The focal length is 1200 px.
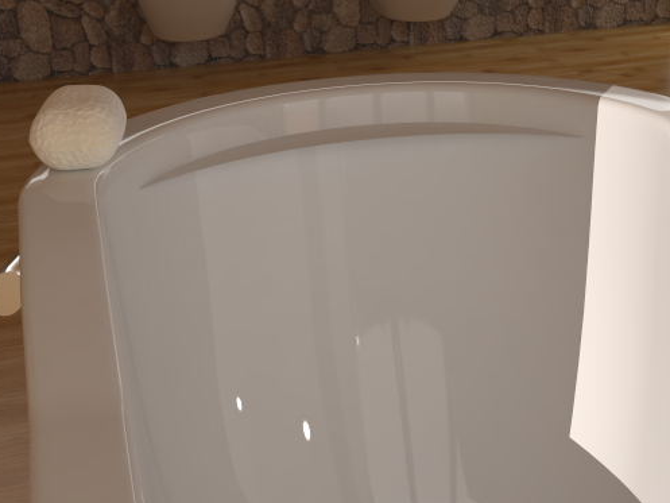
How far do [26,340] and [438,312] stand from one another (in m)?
0.75

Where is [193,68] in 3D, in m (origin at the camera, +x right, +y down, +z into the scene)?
(-0.55, -0.72, 4.79)

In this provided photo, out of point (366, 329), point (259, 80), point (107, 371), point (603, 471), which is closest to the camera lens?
point (107, 371)

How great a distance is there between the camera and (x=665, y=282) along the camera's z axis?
153cm

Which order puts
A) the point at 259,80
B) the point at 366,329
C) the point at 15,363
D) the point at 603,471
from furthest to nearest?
the point at 259,80, the point at 15,363, the point at 366,329, the point at 603,471

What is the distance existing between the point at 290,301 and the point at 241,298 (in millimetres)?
81

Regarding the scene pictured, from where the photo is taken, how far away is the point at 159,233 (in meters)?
1.55

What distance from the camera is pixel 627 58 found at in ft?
15.3

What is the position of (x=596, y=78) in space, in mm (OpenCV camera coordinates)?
(965, -637, 4385)

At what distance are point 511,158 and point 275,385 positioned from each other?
18.4 inches

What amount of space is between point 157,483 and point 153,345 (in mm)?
209

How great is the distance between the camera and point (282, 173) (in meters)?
1.69

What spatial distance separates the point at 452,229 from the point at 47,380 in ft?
2.56

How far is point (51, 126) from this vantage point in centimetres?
138

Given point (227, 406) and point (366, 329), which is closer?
point (227, 406)

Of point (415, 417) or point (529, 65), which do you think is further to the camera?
point (529, 65)

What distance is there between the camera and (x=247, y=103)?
1.66m

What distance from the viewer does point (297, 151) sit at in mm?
1697

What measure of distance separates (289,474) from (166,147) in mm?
500

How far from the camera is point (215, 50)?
4.80 m

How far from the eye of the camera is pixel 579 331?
1.69m

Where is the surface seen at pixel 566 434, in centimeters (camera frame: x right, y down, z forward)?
(34, 27, 171)

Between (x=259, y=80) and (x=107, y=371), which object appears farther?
(x=259, y=80)
